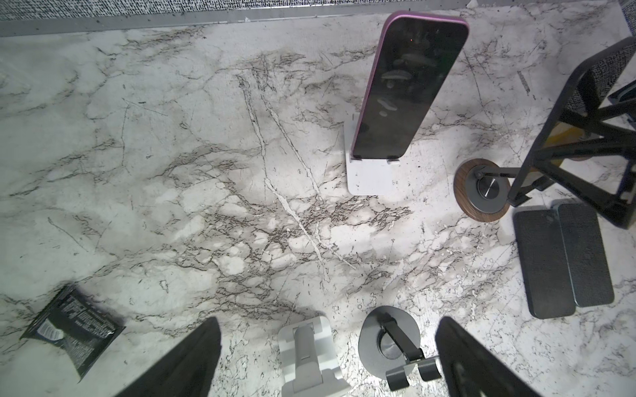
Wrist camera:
To line up with the black packet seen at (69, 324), the gripper should sidestep left.
The gripper backs away from the purple-edged phone by moving to the left.
The black packet, as compared with the round stand seen at (480, 195), is found further to the left in the image.
The way the black packet must go, vertically in the frame, to land at the round stand seen at (480, 195) is up.
Given the location of the phone stand seen at (369, 178), the move that brings the round stand seen at (480, 195) there in camera terms is 16.6 cm to the left, 2.1 cm up and 1.2 cm back.
